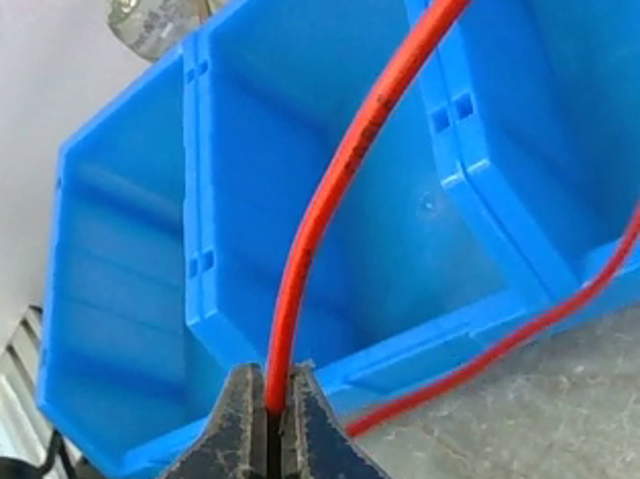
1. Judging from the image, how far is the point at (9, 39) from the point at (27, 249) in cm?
19.1 centimeters or so.
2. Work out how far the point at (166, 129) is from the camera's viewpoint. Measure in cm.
54.9 centimeters from the camera.
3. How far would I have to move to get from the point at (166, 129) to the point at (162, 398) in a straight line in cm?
roughly 18.3 centimeters
